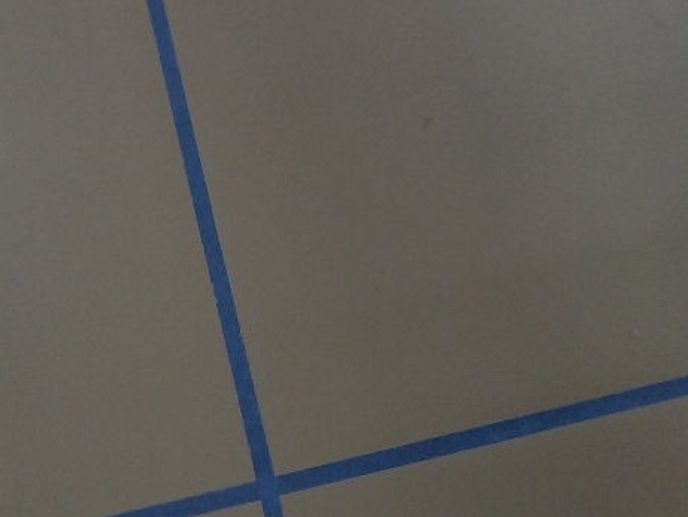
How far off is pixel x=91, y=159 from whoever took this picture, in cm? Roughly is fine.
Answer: 40 centimetres
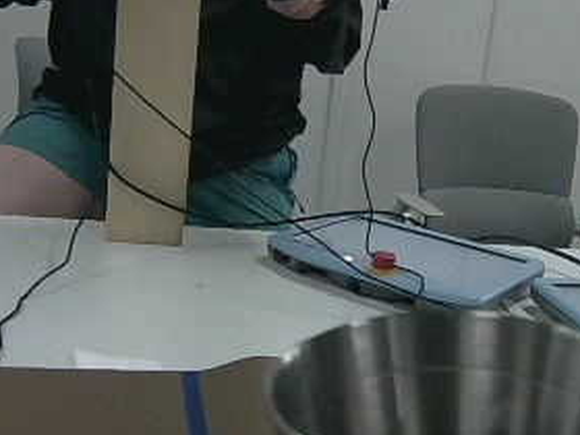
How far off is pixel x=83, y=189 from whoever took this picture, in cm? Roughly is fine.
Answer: 142 centimetres
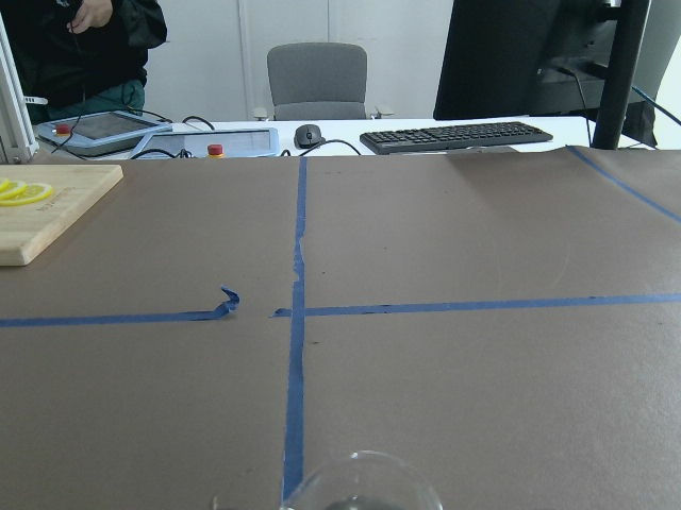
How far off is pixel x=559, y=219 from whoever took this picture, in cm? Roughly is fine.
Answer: 52 centimetres
